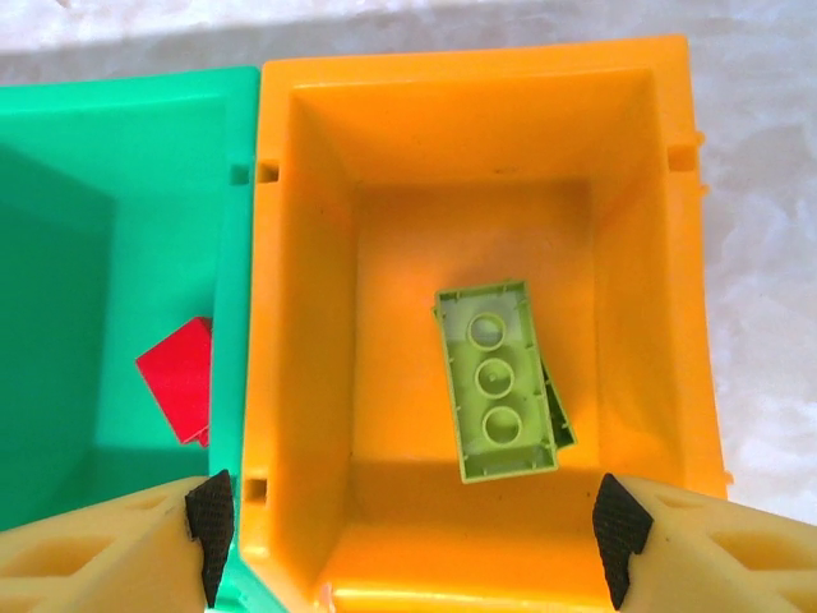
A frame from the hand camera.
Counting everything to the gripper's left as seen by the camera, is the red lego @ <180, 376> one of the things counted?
Yes.

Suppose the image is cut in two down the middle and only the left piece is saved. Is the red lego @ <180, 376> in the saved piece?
Yes.

